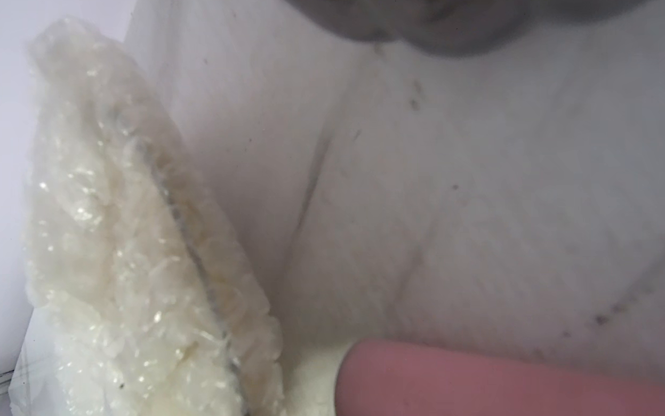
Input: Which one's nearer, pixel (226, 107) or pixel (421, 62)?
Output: Pixel (421, 62).
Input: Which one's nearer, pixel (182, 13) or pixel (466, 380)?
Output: Pixel (466, 380).
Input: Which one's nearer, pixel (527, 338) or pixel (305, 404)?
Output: Pixel (527, 338).
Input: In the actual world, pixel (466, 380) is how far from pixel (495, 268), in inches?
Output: Roughly 1.0 inches.
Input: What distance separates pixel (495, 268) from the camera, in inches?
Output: Roughly 3.3 inches.
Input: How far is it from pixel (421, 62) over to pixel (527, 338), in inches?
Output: Roughly 2.3 inches.
